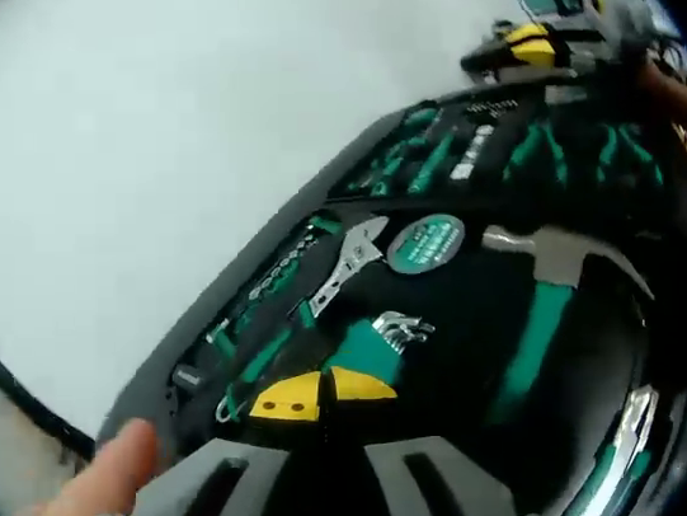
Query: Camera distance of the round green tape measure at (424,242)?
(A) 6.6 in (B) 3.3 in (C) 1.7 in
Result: (A) 6.6 in
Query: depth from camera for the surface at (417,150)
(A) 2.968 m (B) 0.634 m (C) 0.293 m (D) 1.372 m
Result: (C) 0.293 m
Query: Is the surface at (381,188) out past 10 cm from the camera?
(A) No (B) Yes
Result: (B) Yes
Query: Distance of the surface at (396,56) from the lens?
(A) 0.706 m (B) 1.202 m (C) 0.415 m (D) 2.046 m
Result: (A) 0.706 m
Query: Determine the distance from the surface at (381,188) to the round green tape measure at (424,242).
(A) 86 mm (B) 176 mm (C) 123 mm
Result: (C) 123 mm
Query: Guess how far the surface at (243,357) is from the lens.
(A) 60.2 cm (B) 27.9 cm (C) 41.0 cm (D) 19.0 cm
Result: (D) 19.0 cm
